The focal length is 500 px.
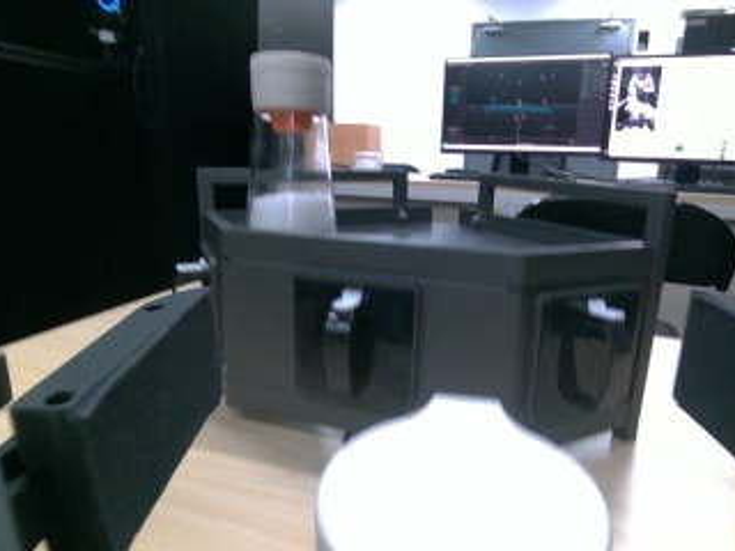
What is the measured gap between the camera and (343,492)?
7.5cm

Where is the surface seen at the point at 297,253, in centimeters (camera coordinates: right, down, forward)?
(-3.3, -1.0, 24.0)

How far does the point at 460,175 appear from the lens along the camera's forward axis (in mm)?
1871

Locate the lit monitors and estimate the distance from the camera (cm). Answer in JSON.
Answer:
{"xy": [632, 104], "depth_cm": 167.2}

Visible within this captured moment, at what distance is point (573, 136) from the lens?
70.58 inches

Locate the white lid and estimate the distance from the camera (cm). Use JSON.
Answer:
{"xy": [465, 476], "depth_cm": 7.8}

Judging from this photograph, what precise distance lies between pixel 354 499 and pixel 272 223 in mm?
214

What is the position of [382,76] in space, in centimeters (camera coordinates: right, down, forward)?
(13.2, -166.3, 418.0)

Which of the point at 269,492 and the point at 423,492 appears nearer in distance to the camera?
the point at 423,492

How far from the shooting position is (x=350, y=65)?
4310 mm

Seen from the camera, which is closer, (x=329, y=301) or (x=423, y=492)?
(x=423, y=492)

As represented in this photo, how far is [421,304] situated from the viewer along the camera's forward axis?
0.21 m

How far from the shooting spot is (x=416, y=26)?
12.964ft

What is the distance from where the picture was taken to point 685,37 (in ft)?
10.34

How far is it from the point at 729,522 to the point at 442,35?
164.62 inches

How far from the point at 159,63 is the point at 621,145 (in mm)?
1572

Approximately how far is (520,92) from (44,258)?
167.5 cm

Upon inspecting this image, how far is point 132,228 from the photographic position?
174.6cm

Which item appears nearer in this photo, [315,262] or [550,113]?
[315,262]
